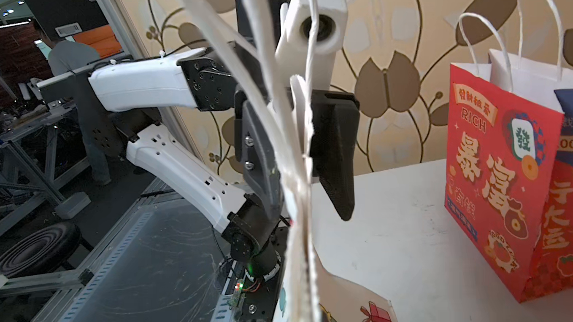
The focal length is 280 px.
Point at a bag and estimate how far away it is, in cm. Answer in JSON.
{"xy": [532, 139], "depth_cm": 30.3}
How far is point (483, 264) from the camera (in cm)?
45.0
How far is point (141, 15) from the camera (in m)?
0.657
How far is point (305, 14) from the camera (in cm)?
18.7
